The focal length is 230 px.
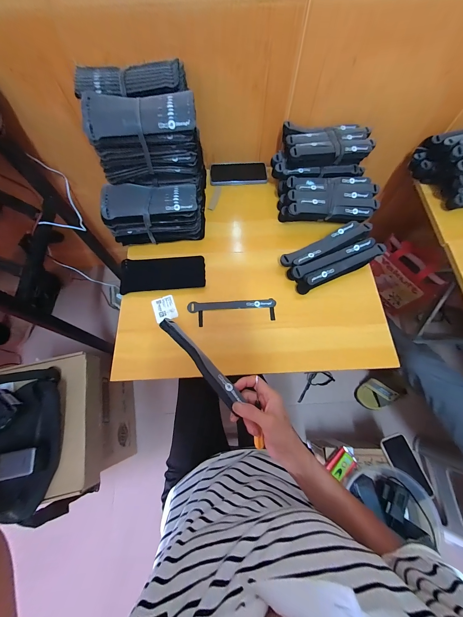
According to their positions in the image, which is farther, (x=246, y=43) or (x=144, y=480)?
(x=144, y=480)

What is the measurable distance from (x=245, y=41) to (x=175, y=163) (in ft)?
0.900

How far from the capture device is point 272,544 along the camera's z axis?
9.45 inches

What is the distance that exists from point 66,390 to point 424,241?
1.283 metres

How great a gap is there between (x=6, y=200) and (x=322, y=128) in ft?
2.613

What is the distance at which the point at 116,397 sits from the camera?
2.620 feet

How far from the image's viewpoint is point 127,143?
45.9cm

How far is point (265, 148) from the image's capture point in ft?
2.148

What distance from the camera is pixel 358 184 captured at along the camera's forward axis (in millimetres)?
567

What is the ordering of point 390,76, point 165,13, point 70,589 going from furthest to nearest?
point 70,589
point 390,76
point 165,13

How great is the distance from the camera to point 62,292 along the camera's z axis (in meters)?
1.044

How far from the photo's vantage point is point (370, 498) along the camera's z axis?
0.631 m

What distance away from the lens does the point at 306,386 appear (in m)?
0.949

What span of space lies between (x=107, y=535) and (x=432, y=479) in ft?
3.551

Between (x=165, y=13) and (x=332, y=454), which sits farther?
(x=332, y=454)

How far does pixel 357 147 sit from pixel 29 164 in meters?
0.807

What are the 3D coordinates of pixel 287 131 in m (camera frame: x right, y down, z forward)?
(0.139, -0.441, 0.586)

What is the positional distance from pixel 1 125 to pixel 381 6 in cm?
79.2

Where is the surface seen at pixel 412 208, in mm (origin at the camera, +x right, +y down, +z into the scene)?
(706, -390, 917)

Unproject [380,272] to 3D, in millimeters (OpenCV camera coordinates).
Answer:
(606, -145, 953)

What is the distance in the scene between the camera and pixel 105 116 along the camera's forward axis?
16.93 inches

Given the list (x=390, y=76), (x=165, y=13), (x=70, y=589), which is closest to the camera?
(x=165, y=13)

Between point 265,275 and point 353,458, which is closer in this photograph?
point 265,275
